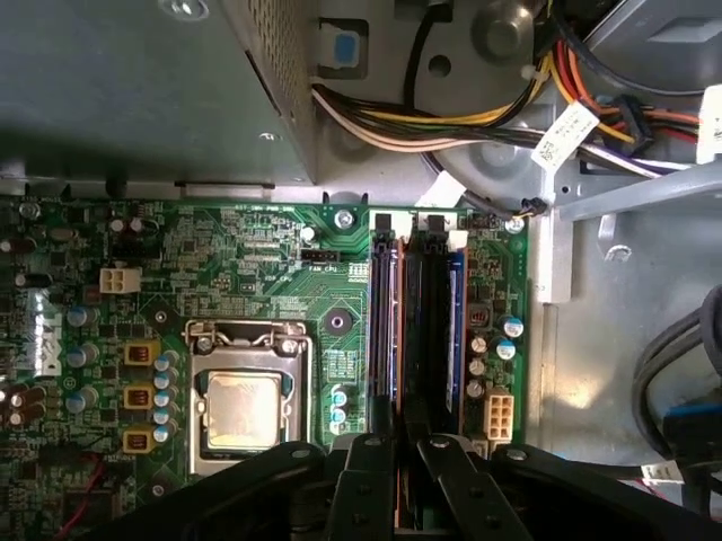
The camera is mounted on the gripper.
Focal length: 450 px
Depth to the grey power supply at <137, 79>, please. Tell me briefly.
The estimated depth of the grey power supply at <137, 79> from the camera is 8.5 cm.
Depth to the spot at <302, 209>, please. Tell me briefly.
The estimated depth of the spot at <302, 209> from the camera is 18.8 cm.
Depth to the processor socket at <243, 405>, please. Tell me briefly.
The estimated depth of the processor socket at <243, 405> from the camera is 18.5 cm.
